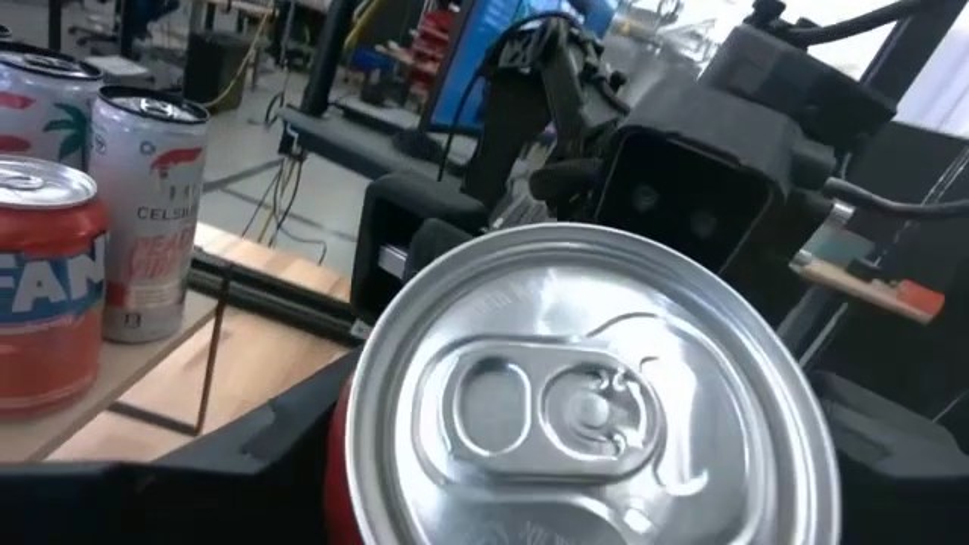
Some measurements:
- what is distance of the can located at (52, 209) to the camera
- The can located at (52, 209) is at a depth of 21.7 centimeters.
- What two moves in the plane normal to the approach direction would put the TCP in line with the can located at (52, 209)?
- The lateral and vertical move bringing the gripper in line with the can located at (52, 209) is 20.6 centimeters to the left and 1.0 centimeters up.
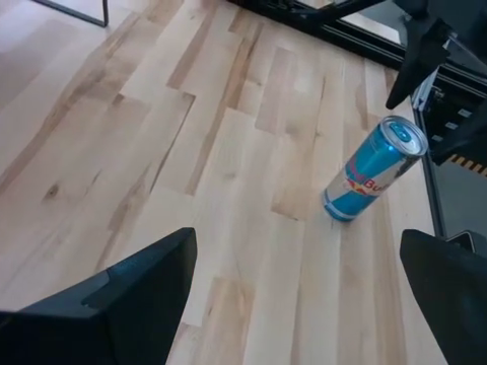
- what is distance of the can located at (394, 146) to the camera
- The can located at (394, 146) is at a depth of 31.1 centimeters.
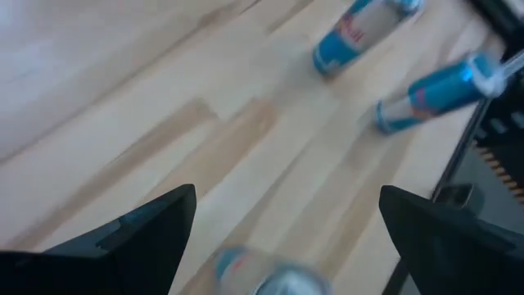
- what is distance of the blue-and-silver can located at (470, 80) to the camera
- The blue-and-silver can located at (470, 80) is at a depth of 25.5 centimeters.
